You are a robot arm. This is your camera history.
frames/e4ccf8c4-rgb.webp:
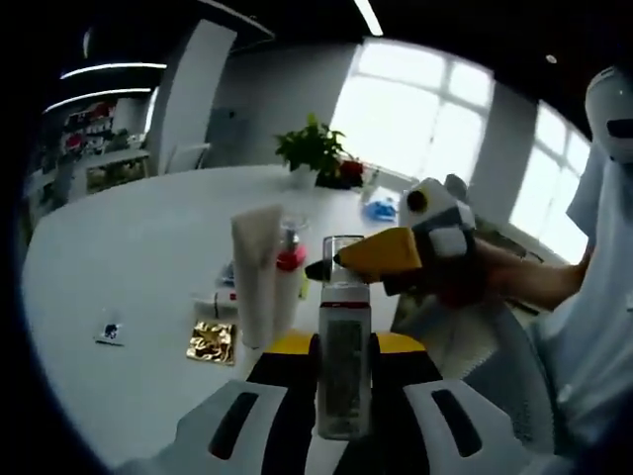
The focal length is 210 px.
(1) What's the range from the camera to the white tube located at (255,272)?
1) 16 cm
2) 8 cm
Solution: 1
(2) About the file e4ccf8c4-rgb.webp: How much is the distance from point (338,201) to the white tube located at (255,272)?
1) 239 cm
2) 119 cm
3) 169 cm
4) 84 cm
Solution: 4
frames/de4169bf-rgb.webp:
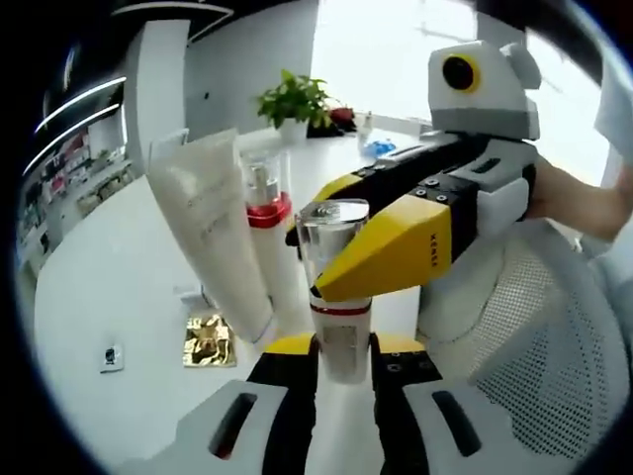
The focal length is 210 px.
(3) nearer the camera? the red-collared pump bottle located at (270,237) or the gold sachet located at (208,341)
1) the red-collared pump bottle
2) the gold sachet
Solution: 1
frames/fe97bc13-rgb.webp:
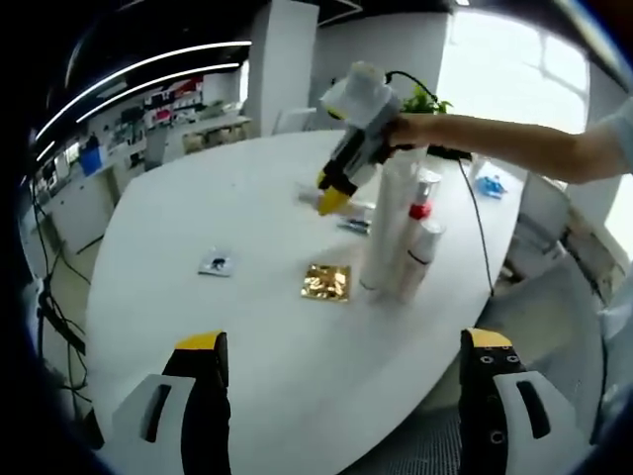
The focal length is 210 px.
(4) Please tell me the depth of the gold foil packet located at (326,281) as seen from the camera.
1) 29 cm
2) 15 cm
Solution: 1
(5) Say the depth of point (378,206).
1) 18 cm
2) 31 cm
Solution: 1
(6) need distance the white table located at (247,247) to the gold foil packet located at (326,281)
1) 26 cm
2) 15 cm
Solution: 2
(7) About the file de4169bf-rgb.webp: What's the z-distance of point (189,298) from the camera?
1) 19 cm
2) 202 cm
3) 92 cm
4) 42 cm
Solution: 1
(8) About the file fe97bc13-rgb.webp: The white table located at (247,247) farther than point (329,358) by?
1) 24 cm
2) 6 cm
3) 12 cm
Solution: 3
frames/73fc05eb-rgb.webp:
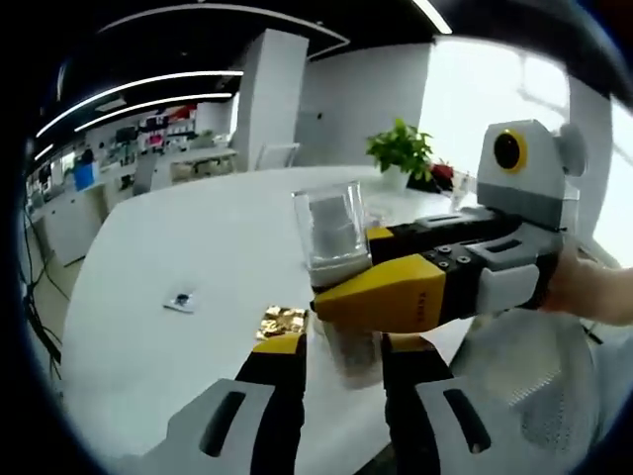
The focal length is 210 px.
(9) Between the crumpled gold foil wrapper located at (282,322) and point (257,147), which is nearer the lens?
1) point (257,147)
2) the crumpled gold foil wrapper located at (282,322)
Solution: 2
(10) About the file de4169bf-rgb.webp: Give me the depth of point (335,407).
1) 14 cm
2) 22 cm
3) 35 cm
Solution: 1
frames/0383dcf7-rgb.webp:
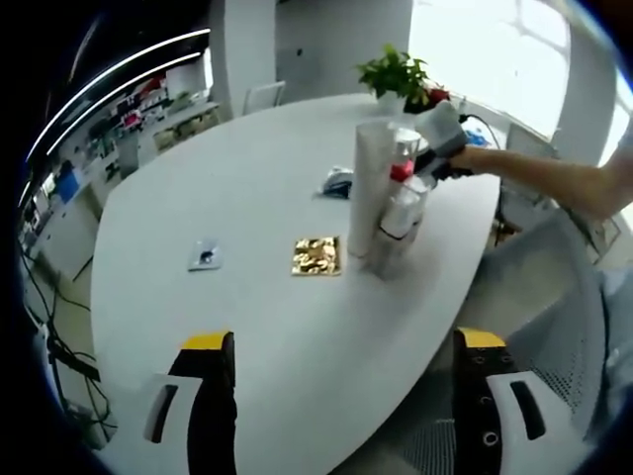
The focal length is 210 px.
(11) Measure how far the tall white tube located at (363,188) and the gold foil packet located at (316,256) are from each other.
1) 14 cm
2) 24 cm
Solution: 1
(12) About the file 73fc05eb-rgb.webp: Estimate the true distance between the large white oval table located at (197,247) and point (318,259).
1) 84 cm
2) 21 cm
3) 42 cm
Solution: 3
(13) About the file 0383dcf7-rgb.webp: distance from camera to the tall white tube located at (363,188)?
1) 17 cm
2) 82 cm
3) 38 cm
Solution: 1
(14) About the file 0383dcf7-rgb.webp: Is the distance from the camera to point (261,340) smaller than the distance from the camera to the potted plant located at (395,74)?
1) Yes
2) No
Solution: 1
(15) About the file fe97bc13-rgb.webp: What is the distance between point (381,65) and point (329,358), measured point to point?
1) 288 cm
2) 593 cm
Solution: 1
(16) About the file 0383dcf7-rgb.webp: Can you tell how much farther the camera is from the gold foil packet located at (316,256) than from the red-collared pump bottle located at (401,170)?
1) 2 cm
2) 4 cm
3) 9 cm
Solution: 3
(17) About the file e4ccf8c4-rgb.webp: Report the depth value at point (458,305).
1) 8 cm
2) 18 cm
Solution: 2
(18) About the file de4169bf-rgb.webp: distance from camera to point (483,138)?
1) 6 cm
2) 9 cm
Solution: 2
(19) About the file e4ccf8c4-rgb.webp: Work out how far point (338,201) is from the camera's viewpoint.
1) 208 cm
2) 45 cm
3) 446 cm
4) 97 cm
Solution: 4
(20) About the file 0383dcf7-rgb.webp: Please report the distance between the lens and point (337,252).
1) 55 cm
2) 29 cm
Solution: 2
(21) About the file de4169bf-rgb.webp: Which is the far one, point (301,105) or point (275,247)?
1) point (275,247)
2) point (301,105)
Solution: 2
